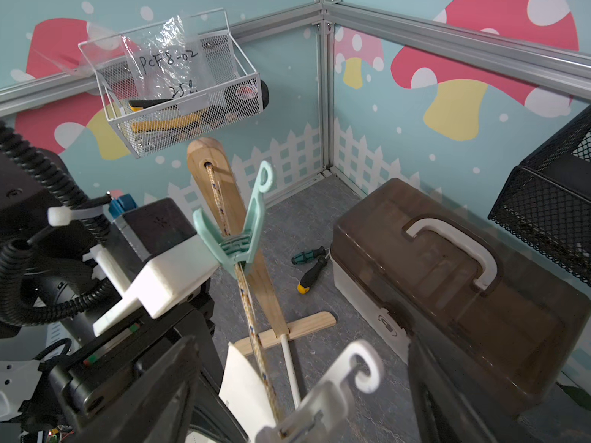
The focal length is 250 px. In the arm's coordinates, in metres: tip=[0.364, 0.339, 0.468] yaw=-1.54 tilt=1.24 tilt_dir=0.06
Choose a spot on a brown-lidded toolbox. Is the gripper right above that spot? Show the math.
Brown-lidded toolbox: at (454, 274)
Going straight down, the gripper lands at: (315, 436)
Gap right in the image ≈ 0.201 m
Gap up in the image ≈ 0.165 m
Image right, in the arm's axes = (cos(yaw), sin(yaw)) = (cos(-1.54), sin(-1.54)) = (0.031, -1.000)
Image up, in the arm's axes = (-sin(yaw), cos(yaw)) = (1.000, 0.031)
Move = gap right · image right + gap up · image up = 0.201 · (0.031, -1.000) + 0.165 · (1.000, 0.031) = (0.171, -0.196) m
New position = tip + move = (0.364, 0.339) + (0.171, -0.196) = (0.535, 0.143) m
Length of the move = √(0.171² + (-0.196)²) = 0.260 m
Lined up (within 0.02 m)? 0.260 ≥ 0.02, so no
